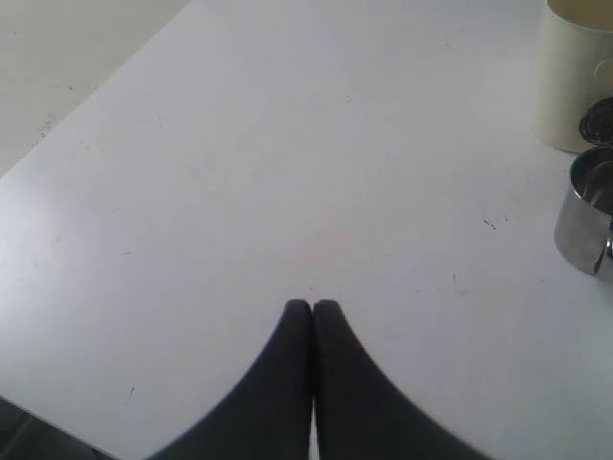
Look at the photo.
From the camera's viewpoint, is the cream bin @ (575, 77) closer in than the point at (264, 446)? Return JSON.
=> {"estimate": false}
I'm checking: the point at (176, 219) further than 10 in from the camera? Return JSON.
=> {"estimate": true}
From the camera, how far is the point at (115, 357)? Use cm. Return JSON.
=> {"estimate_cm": 40.8}
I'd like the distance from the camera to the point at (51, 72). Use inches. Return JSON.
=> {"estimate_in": 31.9}
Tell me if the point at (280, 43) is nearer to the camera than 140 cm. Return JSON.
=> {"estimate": true}
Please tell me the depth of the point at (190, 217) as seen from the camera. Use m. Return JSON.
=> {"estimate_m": 0.513}
